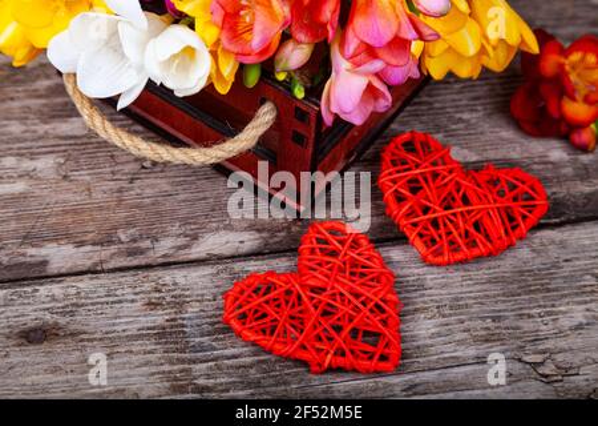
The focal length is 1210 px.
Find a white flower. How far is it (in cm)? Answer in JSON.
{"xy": [178, 60], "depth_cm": 55.4}
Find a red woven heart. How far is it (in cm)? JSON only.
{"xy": [323, 305], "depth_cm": 58.5}
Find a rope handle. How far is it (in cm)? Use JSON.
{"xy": [164, 149], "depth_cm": 58.6}
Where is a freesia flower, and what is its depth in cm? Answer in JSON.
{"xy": [354, 89], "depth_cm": 54.7}
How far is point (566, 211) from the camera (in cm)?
65.2
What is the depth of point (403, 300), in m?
0.612
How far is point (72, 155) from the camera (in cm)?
66.3
